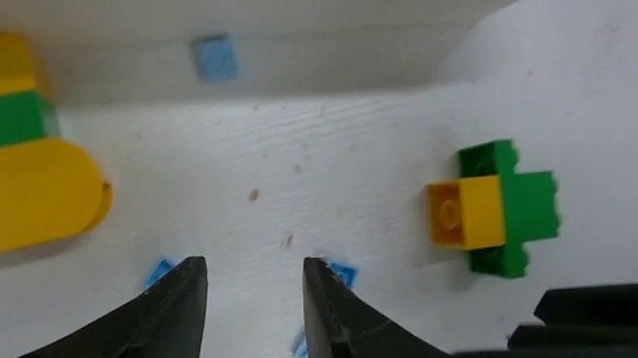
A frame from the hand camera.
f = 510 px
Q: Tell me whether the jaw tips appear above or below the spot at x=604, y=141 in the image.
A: The jaw tips appear below the spot at x=604, y=141 in the image.
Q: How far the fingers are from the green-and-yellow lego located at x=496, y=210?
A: The straight-line distance between the gripper tips and the green-and-yellow lego located at x=496, y=210 is 0.130 m.
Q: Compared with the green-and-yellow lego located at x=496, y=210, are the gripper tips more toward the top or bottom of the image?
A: The gripper tips are nearer the bottom of the image than the green-and-yellow lego located at x=496, y=210.
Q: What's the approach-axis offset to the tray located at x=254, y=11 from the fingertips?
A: In the pointing direction, the distance still to close between the jaws and the tray located at x=254, y=11 is 0.109 m.
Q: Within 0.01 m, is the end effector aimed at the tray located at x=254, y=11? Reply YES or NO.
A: NO
